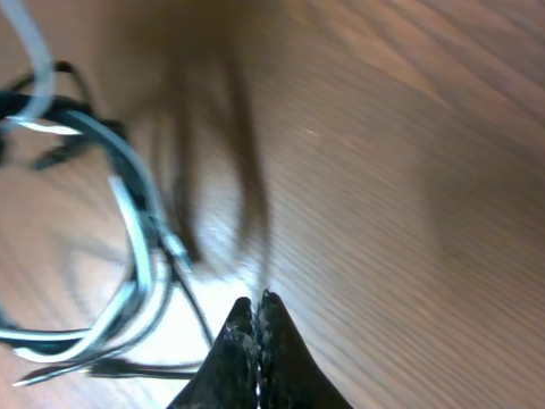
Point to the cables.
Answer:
[134,250]

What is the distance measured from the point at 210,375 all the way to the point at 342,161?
17.6 centimetres

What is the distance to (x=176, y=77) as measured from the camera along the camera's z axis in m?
0.24

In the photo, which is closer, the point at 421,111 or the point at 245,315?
the point at 245,315

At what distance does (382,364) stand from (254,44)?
20.8 cm

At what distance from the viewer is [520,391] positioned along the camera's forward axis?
201mm

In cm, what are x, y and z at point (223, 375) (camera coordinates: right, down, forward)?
(-0.8, 2.9, 6.2)

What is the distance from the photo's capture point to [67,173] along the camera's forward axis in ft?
0.86

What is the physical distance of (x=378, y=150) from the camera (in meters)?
0.22

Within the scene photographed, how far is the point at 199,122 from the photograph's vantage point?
0.24 meters

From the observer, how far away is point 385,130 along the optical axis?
0.712 ft

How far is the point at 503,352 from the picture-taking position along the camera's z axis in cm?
20.3

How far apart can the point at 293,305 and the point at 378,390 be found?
67 millimetres

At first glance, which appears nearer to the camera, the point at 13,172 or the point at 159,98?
the point at 159,98

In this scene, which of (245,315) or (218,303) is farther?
(218,303)

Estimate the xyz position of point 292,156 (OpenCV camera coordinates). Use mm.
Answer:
(12, -30, 228)

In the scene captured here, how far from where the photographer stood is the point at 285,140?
0.751 feet

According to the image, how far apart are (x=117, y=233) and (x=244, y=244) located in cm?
9.3
